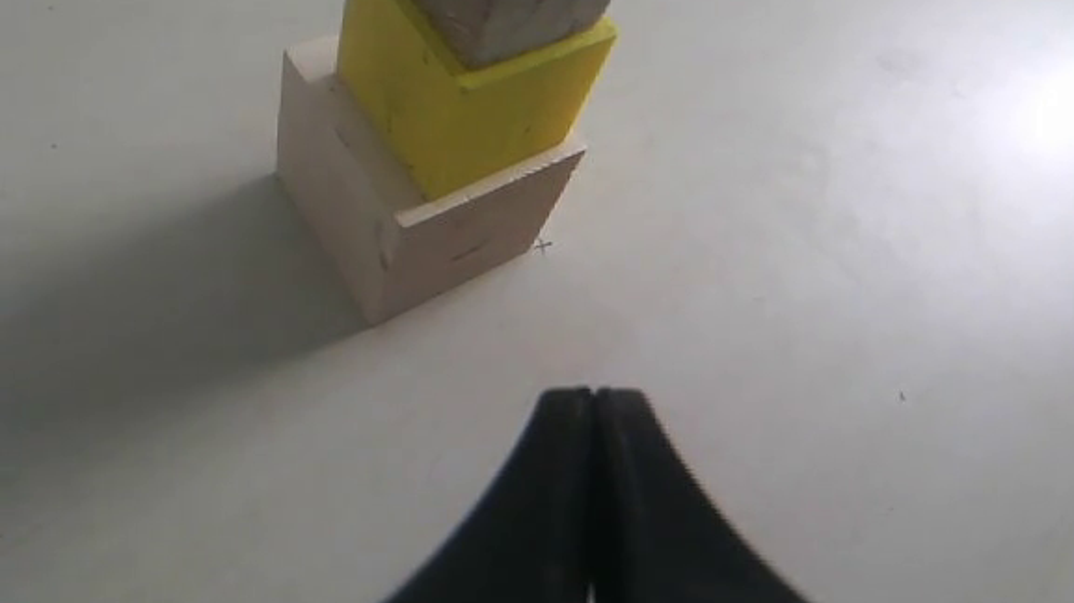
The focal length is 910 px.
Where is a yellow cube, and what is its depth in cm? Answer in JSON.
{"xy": [460, 123], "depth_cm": 27.0}
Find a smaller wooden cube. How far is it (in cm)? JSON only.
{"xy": [399, 246], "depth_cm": 30.5}
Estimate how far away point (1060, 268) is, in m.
0.499
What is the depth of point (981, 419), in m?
0.430
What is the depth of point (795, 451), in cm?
39.0
